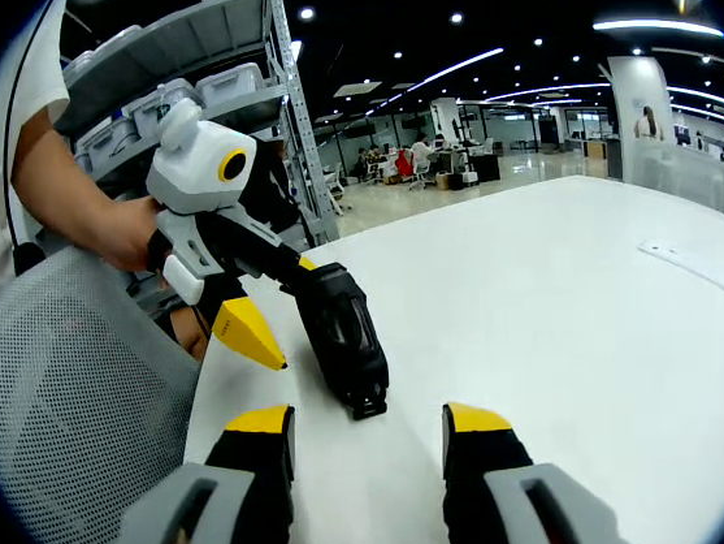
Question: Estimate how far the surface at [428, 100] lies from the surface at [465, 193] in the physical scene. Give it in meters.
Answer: 3.211 m

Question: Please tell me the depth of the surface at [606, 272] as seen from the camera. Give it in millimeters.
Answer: 229 mm

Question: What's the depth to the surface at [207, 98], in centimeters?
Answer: 89.8 cm

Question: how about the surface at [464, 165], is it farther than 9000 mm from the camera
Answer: No

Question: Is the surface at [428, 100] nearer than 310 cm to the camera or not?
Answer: No

